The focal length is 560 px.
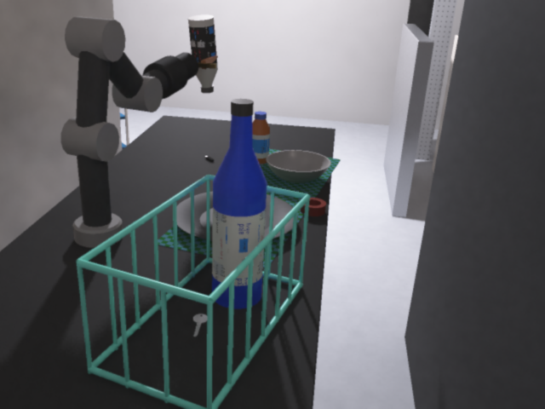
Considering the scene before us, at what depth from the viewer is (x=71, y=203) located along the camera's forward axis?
3.714ft

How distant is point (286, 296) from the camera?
858 millimetres

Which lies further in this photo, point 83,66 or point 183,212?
point 183,212

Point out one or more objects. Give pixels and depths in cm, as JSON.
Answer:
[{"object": "bottle", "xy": [238, 210], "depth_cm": 75.7}]

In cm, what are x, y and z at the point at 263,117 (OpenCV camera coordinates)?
(-2.3, -21.4, 136.5)

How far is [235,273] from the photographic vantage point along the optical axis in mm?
608

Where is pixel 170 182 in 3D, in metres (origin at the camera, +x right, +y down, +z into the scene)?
(-0.232, -0.049, 1.261)

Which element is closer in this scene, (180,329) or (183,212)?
(180,329)

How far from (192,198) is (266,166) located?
564 millimetres

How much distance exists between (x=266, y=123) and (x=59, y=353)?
32.13 inches

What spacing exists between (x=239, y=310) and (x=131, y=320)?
156 mm

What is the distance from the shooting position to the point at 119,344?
0.723 meters

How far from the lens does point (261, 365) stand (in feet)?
2.329

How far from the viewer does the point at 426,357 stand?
5.266 ft

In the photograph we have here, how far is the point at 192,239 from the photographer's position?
868mm

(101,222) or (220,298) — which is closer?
(220,298)

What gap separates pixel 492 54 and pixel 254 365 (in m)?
0.889

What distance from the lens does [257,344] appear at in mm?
734
